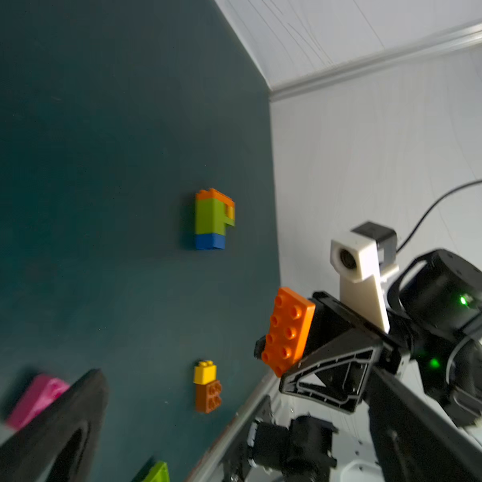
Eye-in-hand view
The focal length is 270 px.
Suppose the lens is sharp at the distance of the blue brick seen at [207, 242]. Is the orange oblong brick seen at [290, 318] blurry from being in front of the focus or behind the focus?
In front of the focus

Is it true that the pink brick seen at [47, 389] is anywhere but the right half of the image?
Yes

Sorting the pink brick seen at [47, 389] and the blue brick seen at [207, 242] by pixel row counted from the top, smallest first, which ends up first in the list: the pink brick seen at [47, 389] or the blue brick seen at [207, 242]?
The blue brick

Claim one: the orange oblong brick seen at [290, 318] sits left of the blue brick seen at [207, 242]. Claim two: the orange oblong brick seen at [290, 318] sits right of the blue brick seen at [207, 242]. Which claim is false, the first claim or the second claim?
The first claim

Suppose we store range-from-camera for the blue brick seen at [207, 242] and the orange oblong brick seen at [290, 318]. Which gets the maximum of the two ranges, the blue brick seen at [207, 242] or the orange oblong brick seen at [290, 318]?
The blue brick

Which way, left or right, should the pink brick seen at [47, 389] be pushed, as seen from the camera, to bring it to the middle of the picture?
Right

